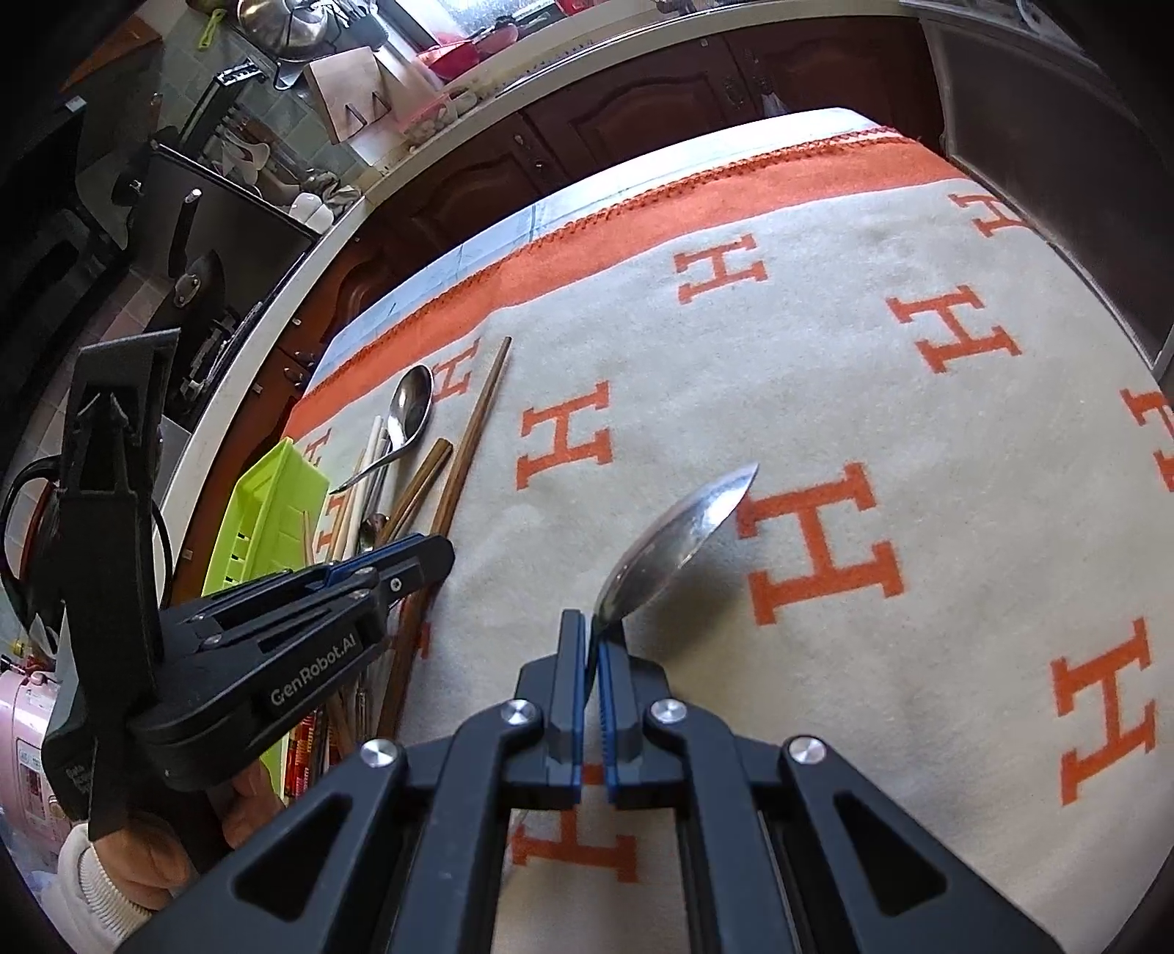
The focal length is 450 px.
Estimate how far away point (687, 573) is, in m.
0.138
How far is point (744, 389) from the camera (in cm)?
15.8
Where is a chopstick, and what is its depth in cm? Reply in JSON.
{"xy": [405, 643], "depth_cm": 17.8}
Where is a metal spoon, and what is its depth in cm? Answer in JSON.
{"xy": [646, 568], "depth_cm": 11.5}
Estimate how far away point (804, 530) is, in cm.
12.5
